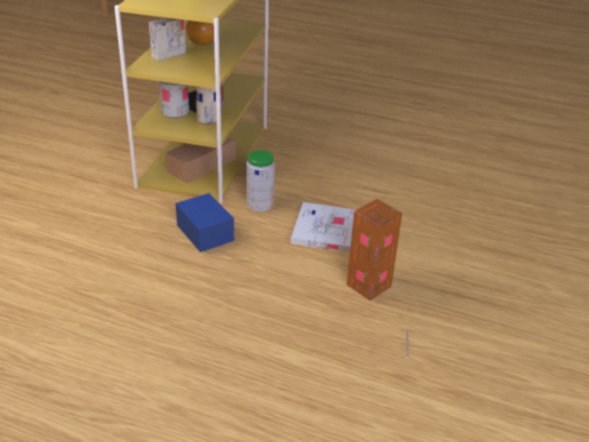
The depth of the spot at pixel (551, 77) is 2.57m.
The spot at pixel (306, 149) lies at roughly 2.09m from the camera.
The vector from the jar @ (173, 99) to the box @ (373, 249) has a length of 0.68m.
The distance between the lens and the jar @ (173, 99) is 1.82m.
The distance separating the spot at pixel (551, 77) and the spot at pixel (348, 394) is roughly 1.70m.
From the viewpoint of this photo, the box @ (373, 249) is 1.48m away.
